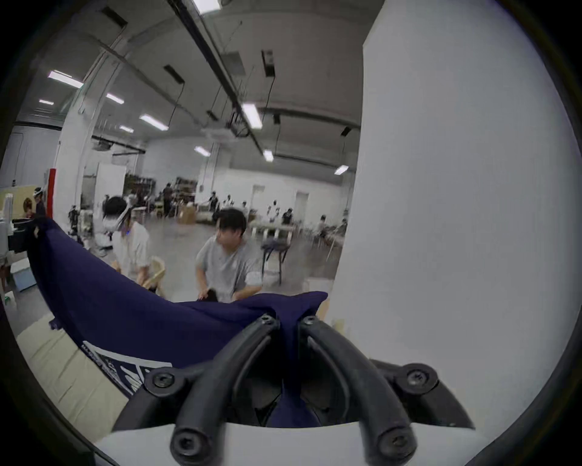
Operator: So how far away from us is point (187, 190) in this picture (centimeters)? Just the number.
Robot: 718
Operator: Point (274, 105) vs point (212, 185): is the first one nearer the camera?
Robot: Yes
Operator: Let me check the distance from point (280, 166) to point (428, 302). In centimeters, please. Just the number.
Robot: 784
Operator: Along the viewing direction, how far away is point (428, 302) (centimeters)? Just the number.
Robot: 33
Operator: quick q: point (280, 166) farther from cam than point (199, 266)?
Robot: Yes
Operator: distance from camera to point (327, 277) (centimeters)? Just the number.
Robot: 378
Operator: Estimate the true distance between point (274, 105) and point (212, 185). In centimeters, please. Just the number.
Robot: 490
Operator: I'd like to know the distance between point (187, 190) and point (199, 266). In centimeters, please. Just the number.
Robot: 762
